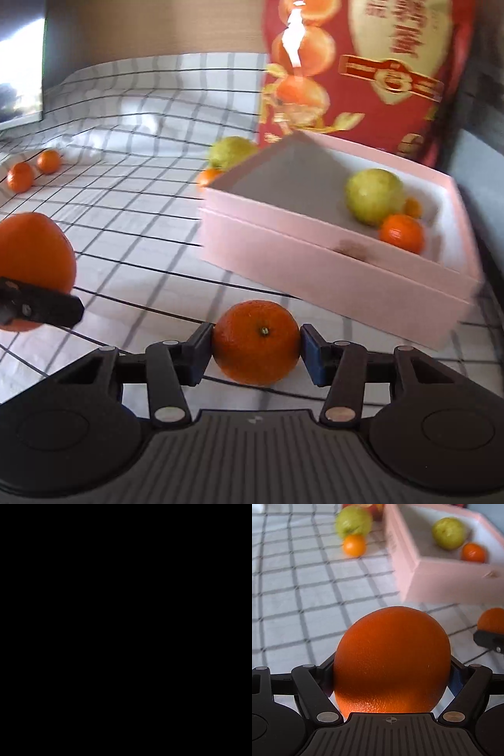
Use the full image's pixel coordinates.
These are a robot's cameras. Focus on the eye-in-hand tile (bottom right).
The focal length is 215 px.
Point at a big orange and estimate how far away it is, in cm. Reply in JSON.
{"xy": [392, 658], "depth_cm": 9.8}
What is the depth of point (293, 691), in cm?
8.2
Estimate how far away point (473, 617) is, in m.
0.27
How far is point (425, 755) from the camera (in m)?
0.04
